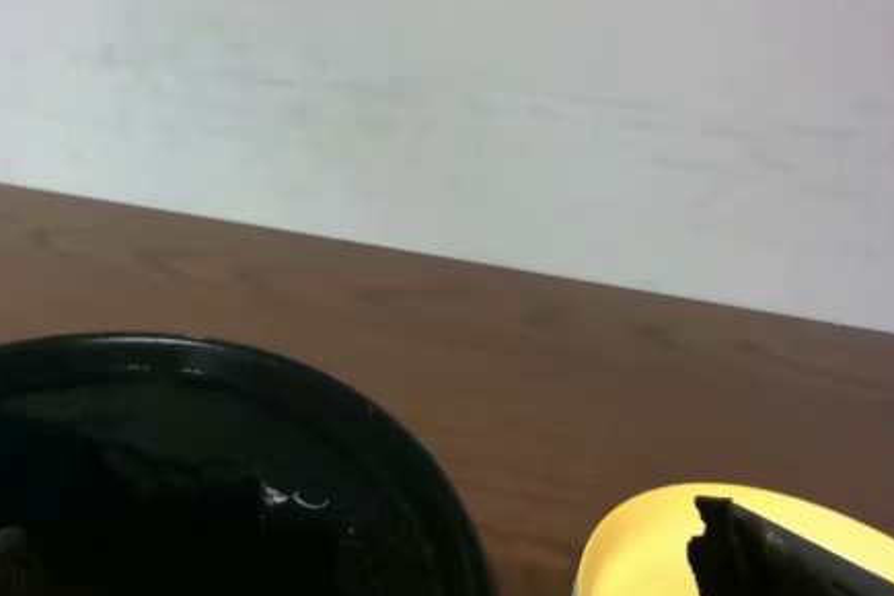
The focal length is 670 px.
| the round tray at pixel <235, 508> forward separation from fingertips along the gripper's axis | 0.190 m. |
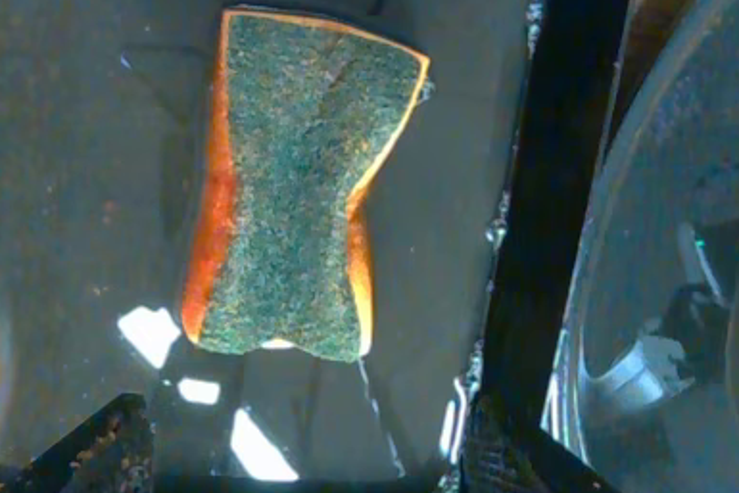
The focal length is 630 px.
| the sponge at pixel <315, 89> forward separation from fingertips along the gripper's axis | 0.083 m. |
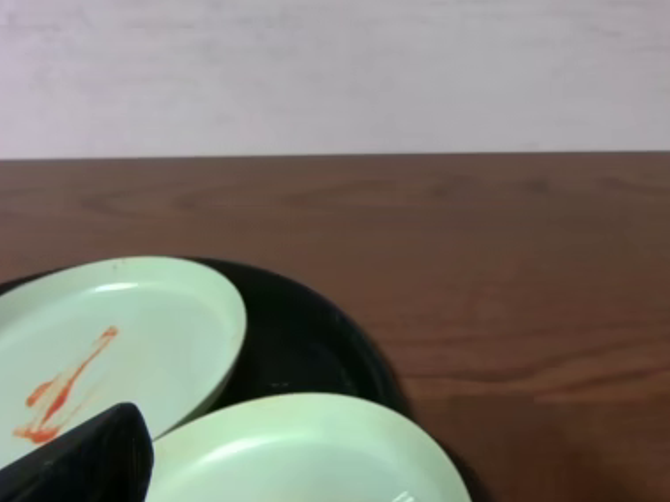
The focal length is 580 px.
| the plate at pixel <115, 331> forward separation from fingertips along the gripper's axis | 0.232 m. |
